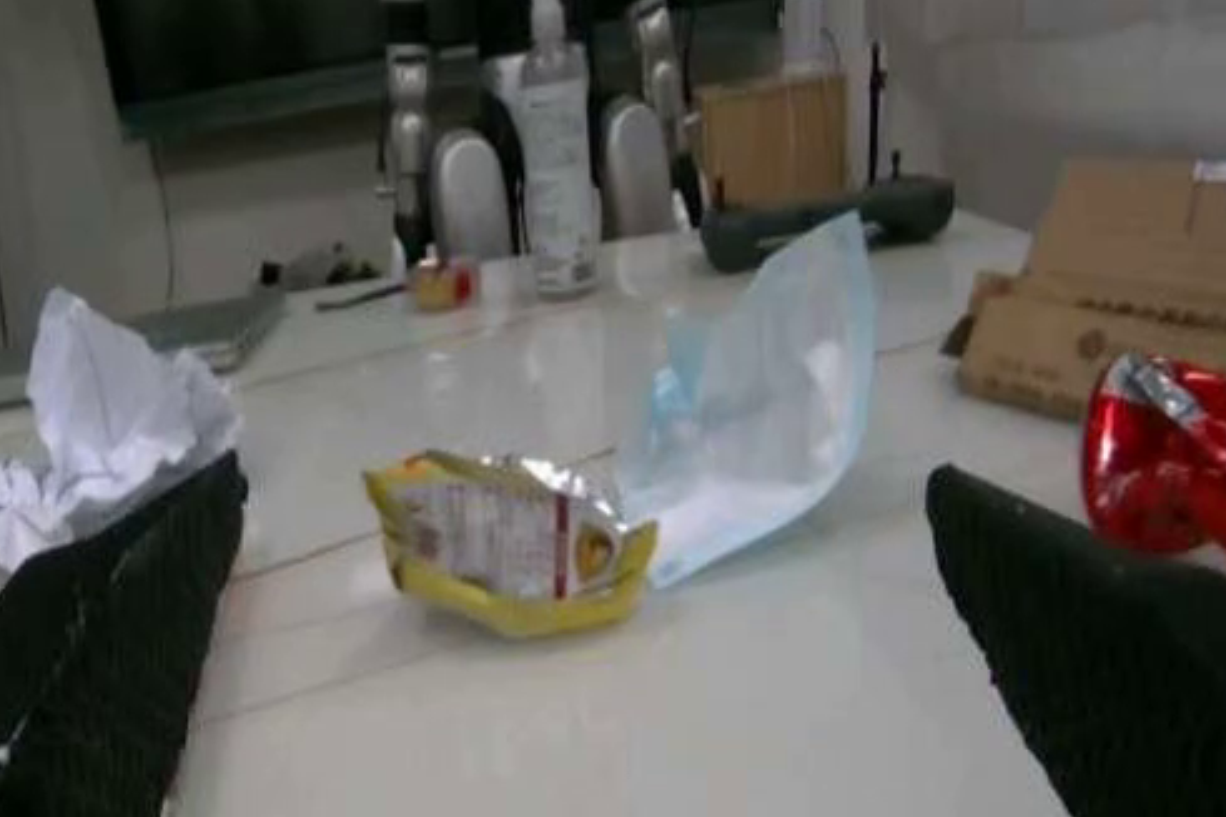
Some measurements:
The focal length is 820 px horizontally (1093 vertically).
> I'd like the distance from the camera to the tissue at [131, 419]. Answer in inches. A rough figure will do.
19 inches
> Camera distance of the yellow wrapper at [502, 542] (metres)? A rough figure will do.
0.29 metres
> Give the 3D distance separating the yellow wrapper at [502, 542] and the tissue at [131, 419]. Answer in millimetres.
280 millimetres
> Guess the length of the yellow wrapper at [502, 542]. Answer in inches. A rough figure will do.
4 inches
